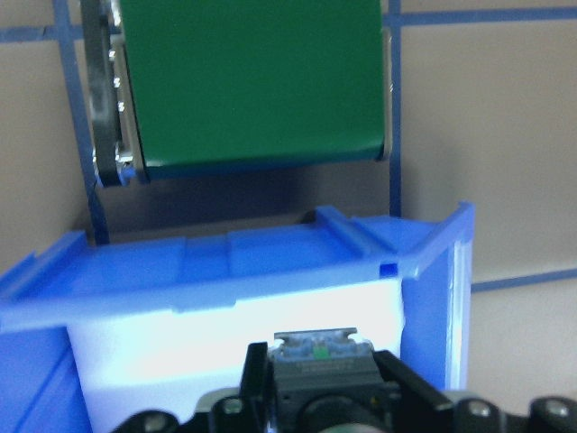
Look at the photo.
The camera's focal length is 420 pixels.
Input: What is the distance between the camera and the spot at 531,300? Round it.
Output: The spot at 531,300 lies at roughly 40 centimetres from the camera.
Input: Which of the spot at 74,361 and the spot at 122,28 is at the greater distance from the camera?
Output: Depth comparison of the spot at 74,361 and the spot at 122,28: the farther is the spot at 74,361.
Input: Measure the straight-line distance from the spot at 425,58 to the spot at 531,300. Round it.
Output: The real-world distance between the spot at 425,58 and the spot at 531,300 is approximately 25 centimetres.
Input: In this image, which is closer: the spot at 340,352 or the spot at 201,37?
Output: Of the spot at 340,352 and the spot at 201,37, the camera is closer to the spot at 340,352.
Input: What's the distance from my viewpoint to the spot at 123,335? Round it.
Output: Seen from the camera, the spot at 123,335 lies at a depth of 32 centimetres.
